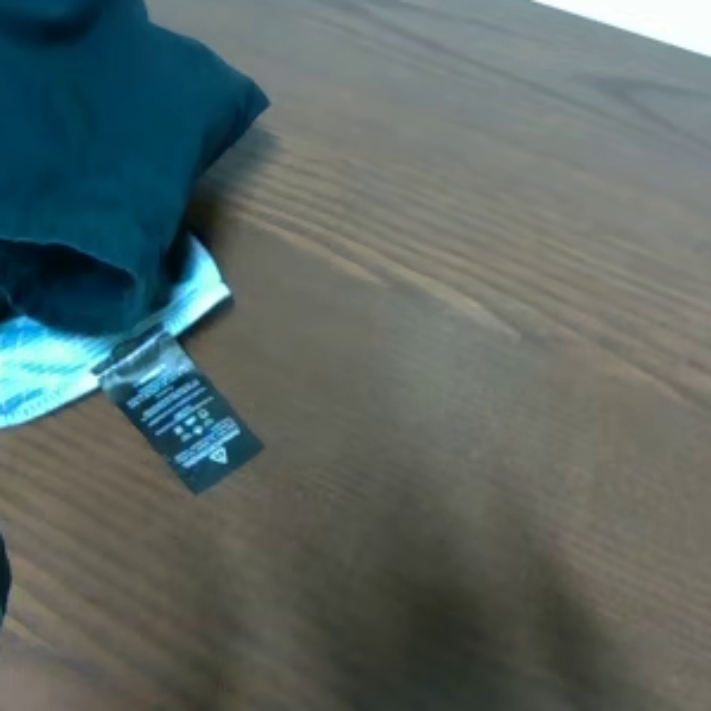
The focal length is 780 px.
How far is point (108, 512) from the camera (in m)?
0.240
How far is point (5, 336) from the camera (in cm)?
27.0
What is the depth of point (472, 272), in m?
0.349
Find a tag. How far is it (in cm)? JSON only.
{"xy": [155, 381], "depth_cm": 27.6}
